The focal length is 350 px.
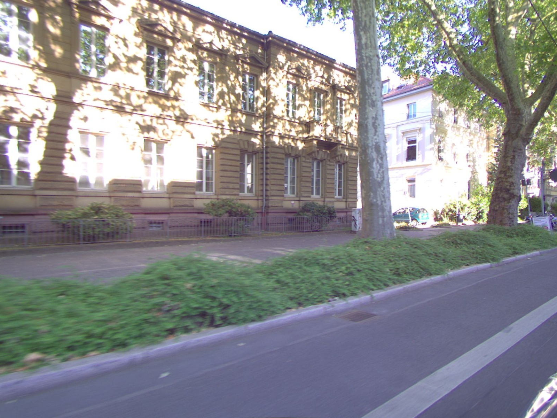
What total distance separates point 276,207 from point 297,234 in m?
3.38

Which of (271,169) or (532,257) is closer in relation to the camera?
(532,257)

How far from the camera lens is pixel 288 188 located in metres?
20.2

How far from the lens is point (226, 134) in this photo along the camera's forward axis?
17651 millimetres

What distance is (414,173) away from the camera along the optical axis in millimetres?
33621

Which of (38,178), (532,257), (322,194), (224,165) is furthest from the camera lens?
(322,194)

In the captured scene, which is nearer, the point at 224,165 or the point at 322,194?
the point at 224,165

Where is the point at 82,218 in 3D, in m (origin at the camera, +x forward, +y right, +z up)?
(10.66, -5.99, -0.27)

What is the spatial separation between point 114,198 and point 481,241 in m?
13.5

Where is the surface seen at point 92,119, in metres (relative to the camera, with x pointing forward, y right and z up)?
(13.67, -7.33, 3.38)

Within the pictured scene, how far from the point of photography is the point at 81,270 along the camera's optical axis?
24.7 feet

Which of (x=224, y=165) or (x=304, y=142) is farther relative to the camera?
(x=304, y=142)

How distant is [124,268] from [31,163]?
7914 millimetres

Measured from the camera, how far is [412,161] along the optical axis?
110ft

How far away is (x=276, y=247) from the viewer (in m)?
11.5

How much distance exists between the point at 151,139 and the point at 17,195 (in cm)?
541

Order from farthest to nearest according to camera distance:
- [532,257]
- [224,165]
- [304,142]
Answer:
1. [304,142]
2. [224,165]
3. [532,257]

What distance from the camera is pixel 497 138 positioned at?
1410 inches

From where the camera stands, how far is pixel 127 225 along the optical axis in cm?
1224

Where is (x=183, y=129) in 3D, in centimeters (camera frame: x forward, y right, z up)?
(1620, -442, 357)

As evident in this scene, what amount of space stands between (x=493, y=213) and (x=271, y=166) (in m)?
10.8

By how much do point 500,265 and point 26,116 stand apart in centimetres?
1593

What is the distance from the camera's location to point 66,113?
13144 mm
